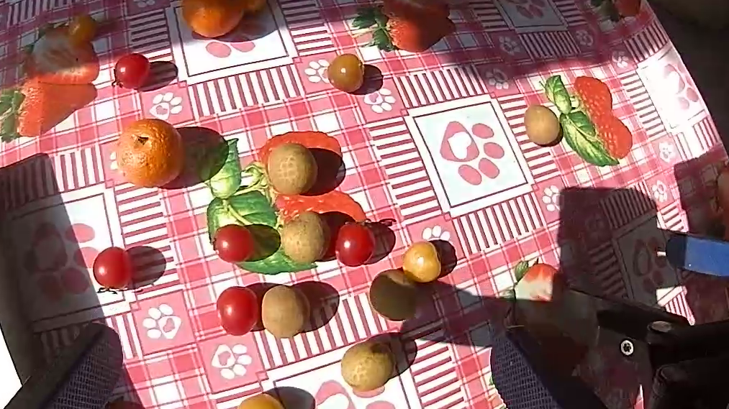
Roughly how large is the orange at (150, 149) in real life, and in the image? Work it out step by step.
Physical span: about 3.4 cm
Edge pixels: (150, 118), (150, 186)
Apparent span = 186 - 118 = 68 px
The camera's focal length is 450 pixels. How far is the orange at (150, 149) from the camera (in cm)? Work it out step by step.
Distance from the camera = focal length * physical span / apparent span = 450 * 3.4 / 68 = 22.5 cm
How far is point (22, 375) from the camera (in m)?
0.16
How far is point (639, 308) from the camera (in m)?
0.11
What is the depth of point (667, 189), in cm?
28.3
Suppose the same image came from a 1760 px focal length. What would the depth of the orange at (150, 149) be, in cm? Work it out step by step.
Distance from the camera = focal length * physical span / apparent span = 1760 * 3.4 / 68 = 88.0 cm
